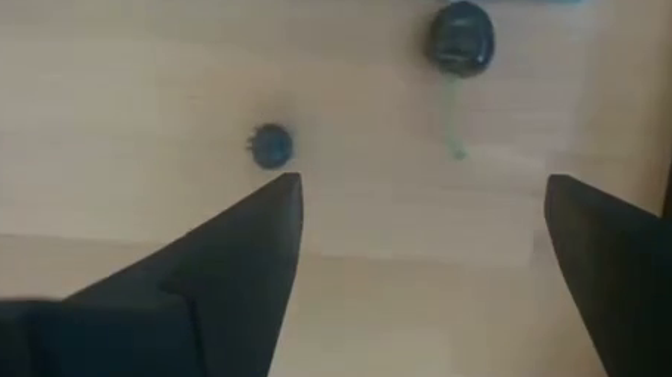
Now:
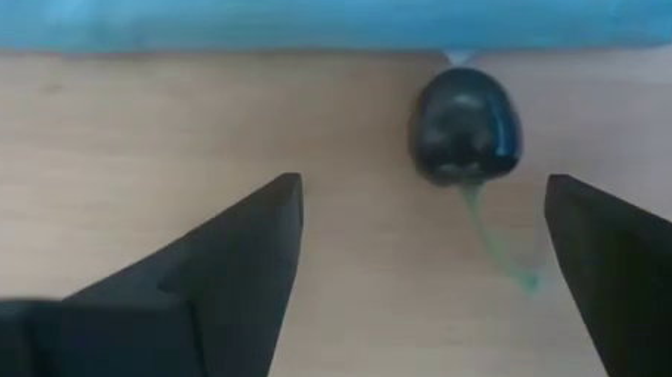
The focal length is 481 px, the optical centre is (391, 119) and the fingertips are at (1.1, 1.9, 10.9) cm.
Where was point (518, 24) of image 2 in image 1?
out of view
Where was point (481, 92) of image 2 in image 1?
[473, 18]
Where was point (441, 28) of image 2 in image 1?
out of view
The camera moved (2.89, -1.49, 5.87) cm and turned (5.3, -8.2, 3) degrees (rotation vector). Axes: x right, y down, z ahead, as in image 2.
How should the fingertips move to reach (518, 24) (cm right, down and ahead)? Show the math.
In image 1: out of view, so can't triangulate
Depth by eye ≈ 10.3 cm
Right of the camera = (x − centre x) × depth ÷ focal length = (518 − 391) × 10.3 ÷ 481 = 2.7 cm
Down from the camera = (y − centre y) × depth ÷ focal length = (24 − 119) × 10.3 ÷ 481 = -2.0 cm
From the fingertips = (right, down, depth) − fingertips = (2.7, -2.0, 10.3) − (1.1, 1.9, 10.9) = (1.6, -3.9, -0.6) cm
Would closing now pinch that exact spot? no
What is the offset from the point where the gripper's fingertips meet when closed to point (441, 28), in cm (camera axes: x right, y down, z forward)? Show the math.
In image 1: out of view, so can't triangulate
Depth by eye ≈ 10.4 cm
Right of the camera = (x − centre x) × depth ÷ focal length = (441 − 391) × 10.4 ÷ 481 = 1.1 cm
Down from the camera = (y − centre y) × depth ÷ focal length = (28 − 119) × 10.4 ÷ 481 = -2.0 cm
From the fingertips = (right, down, depth) − fingertips = (1.1, -2.0, 10.4) − (1.1, 1.9, 10.9) = (0.0, -3.9, -0.5) cm
Would closing now pinch that exact spot? no
